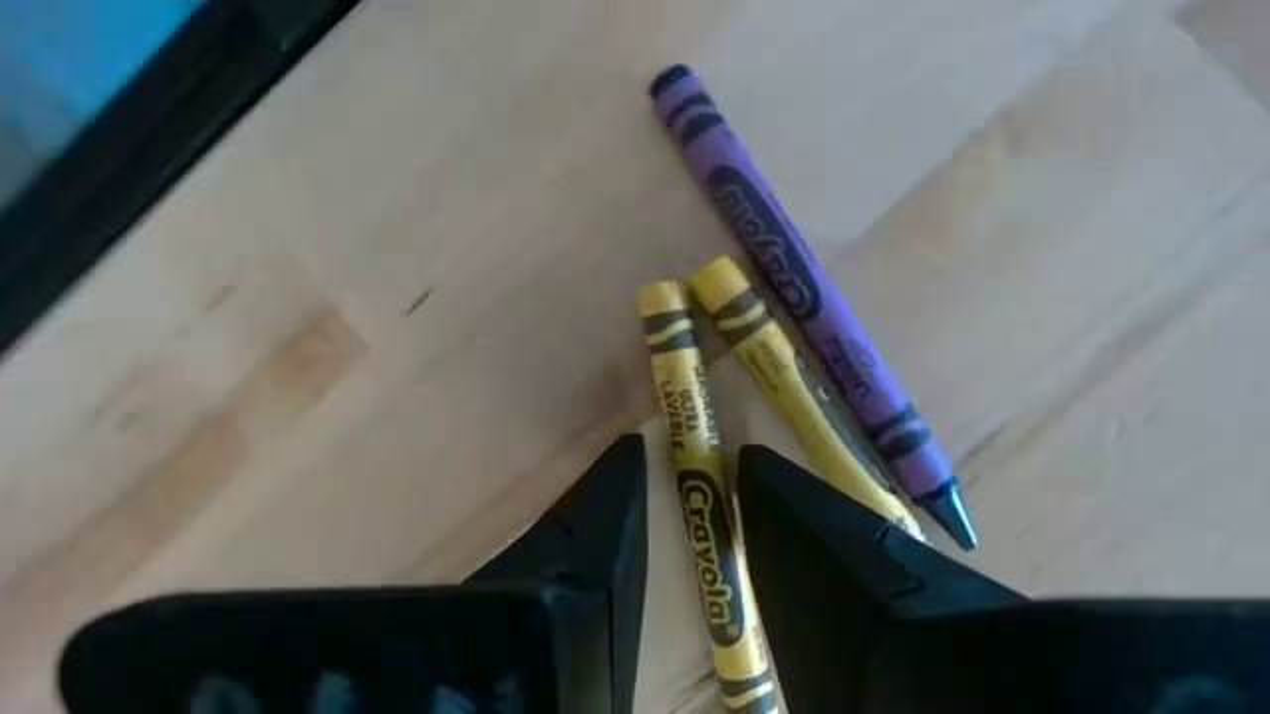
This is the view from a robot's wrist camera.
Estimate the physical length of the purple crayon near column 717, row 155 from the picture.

3.6 in

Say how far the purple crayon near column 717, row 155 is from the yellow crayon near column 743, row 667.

3.2 in

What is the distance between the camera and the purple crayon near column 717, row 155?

4.1 in

